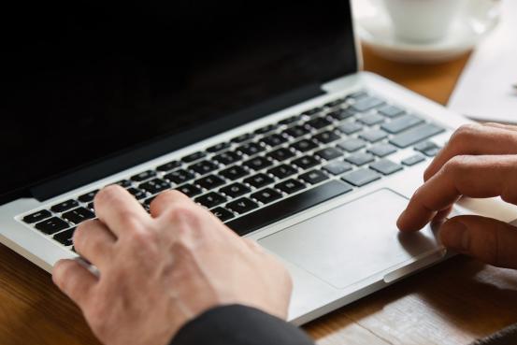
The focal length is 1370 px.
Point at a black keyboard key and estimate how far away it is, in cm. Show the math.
Pixel: (288, 207)
Edge pixels: (231, 228), (346, 184)
Size in pixels = √((346 - 231)² + (228 - 184)²) = 123 px
Physical size ≈ 7.6 cm
Distance from the camera = focal length · physical size / size in pixels = 1370 · 7.6 / 123 = 84.7 cm
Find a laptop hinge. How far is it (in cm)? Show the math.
Pixel: (169, 143)
Edge pixels: (32, 194), (321, 87)
Size in pixels = √((321 - 32)² + (194 - 87)²) = 308 px
Physical size ≈ 20.4 cm
Distance from the camera = focal length · physical size / size in pixels = 1370 · 20.4 / 308 = 90.7 cm
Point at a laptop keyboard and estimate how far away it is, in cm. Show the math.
Pixel: (275, 166)
Edge pixels: (28, 222), (443, 129)
Size in pixels = √((443 - 28)² + (222 - 129)²) = 425 px
Physical size ≈ 27.7 cm
Distance from the camera = focal length · physical size / size in pixels = 1370 · 27.7 / 425 = 89.3 cm
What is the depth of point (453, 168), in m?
0.802
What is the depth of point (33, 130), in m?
0.859
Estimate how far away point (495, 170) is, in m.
0.792
